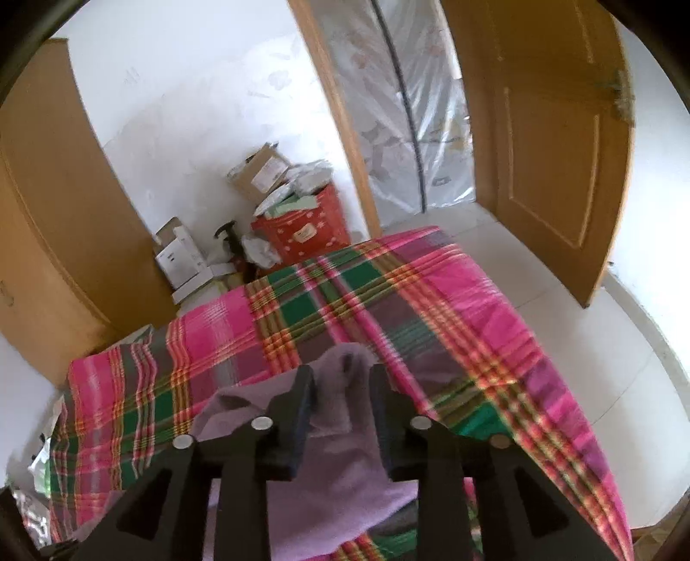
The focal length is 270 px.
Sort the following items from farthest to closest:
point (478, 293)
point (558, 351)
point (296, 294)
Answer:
1. point (558, 351)
2. point (296, 294)
3. point (478, 293)

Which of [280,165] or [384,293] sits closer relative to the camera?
[384,293]

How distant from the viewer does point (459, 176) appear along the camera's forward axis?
1451 millimetres

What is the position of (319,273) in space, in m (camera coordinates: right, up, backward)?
(-0.026, 0.033, -0.304)

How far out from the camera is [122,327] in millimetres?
670

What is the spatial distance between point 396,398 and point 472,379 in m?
0.11

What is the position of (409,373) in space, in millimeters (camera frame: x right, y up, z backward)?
(50, -54, -192)

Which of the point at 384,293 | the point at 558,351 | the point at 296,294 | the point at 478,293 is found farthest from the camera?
the point at 558,351

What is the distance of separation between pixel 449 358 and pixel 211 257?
115.1 cm

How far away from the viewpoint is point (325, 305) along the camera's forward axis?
0.27 m

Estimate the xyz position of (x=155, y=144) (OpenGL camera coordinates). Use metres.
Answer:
(-0.765, 0.645, -0.739)

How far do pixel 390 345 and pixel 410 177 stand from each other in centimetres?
146.3

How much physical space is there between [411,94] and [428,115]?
157 mm

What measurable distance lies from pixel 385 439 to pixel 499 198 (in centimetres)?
162.3

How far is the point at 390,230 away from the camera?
5.127 ft

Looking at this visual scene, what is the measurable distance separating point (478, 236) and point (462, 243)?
0.12 meters

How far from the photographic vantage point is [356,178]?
3.522 feet

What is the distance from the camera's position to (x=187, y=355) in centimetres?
27.3

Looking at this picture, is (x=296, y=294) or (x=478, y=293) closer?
(x=478, y=293)

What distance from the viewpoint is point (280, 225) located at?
860 mm

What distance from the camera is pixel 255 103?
0.77 metres

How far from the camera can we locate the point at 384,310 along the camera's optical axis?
0.791 feet

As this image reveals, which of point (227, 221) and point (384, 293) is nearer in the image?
point (384, 293)
